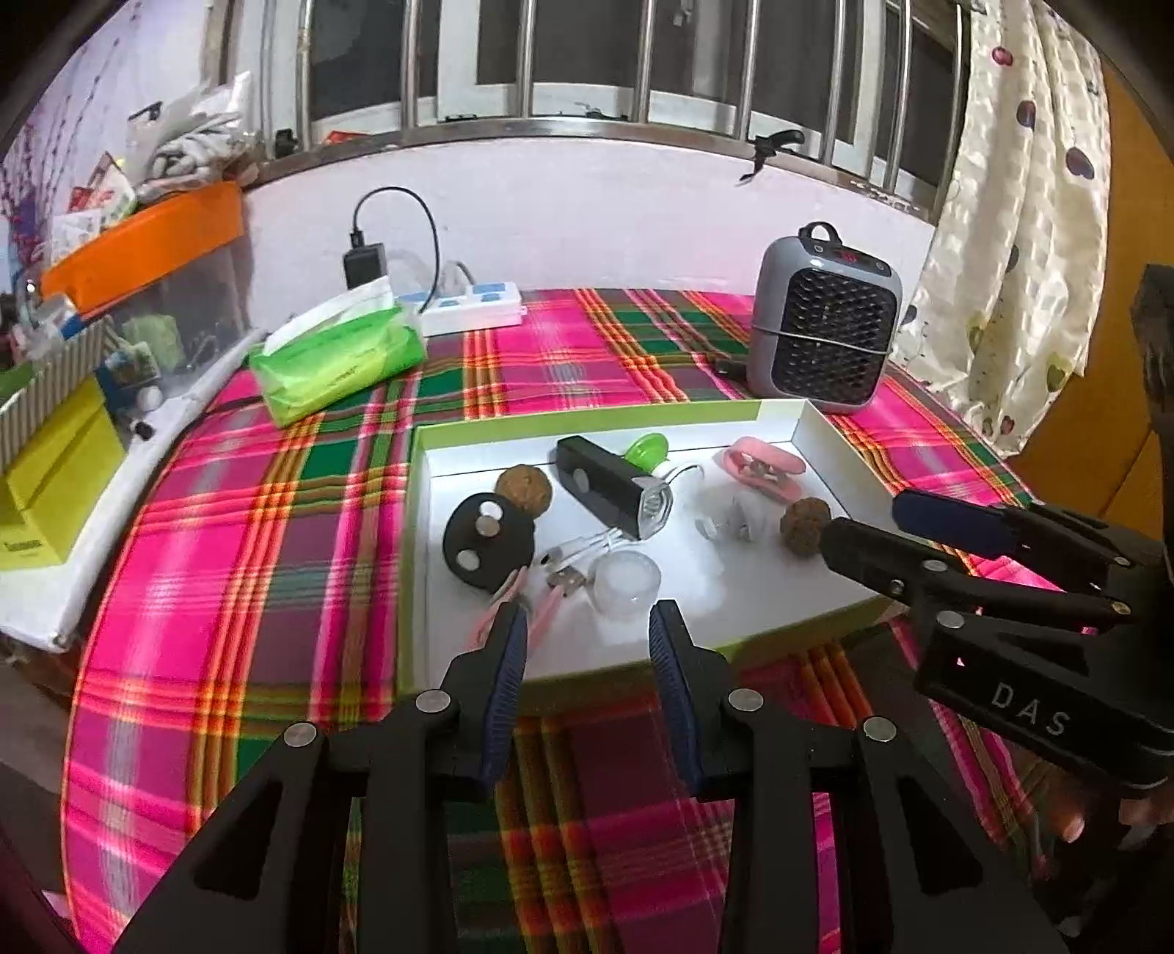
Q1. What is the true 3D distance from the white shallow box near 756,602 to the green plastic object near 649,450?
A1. 9.2 centimeters.

